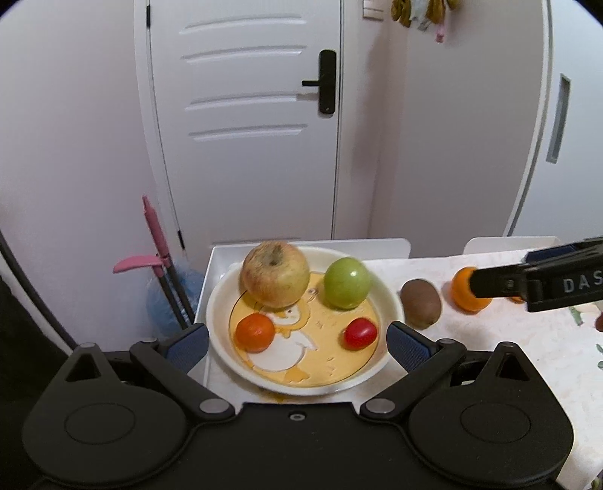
closest to cam between the surface at (x=203, y=403) and the surface at (x=319, y=150)? Reply in plain English. The surface at (x=203, y=403) is closer to the camera.
Is distance camera to the surface at (x=181, y=132) smaller than 220 cm? Write 1 for yes and 0 for no. 1
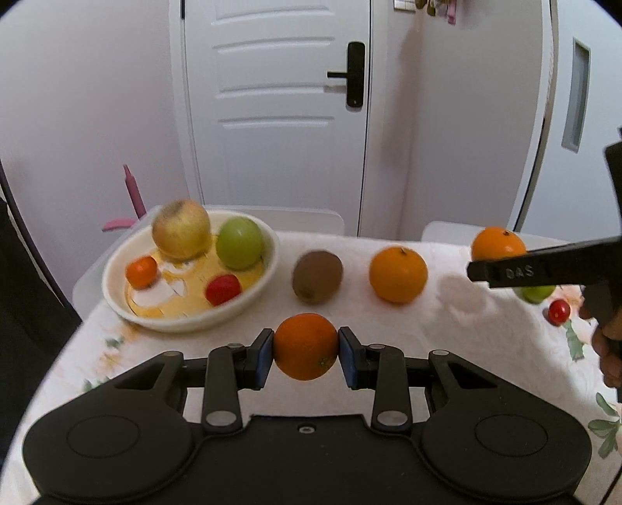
closest to cam between the surface at (x=142, y=375) and the surface at (x=73, y=177)? Reply in plain English. The surface at (x=142, y=375) is closer to the camera.
Is distance camera to the surface at (x=503, y=351) smaller than 39 cm? Write 1 for yes and 0 for no. 1
